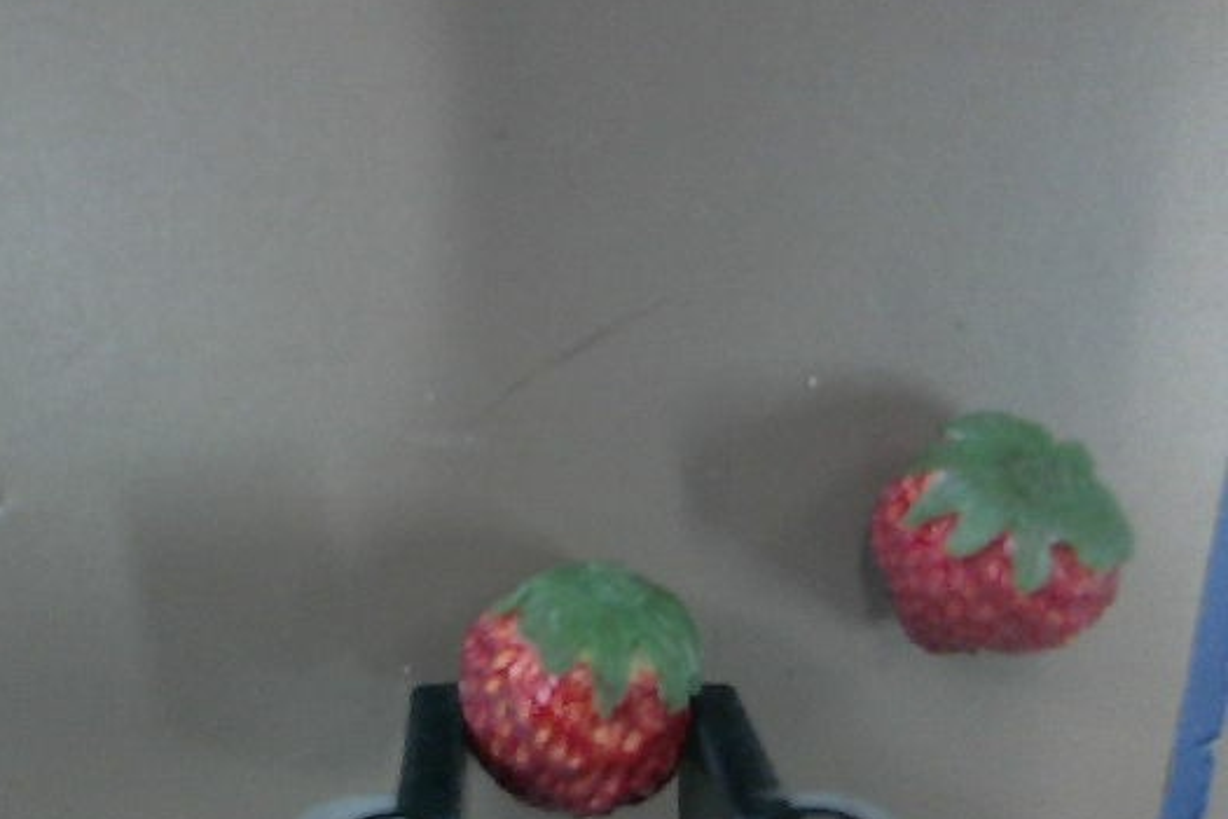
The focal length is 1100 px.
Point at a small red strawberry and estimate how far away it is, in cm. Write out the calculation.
Location: (581, 675)
Edge pixels: (543, 807), (609, 565)
Apparent size = √((609 - 543)² + (807 - 565)²) = 251 px
True size ≈ 3.3 cm
Depth = focal length · true size / apparent size = 1100 · 3.3 / 251 = 14.5 cm
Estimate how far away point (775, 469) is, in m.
0.158
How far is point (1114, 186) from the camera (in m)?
0.153
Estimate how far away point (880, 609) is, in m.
0.170
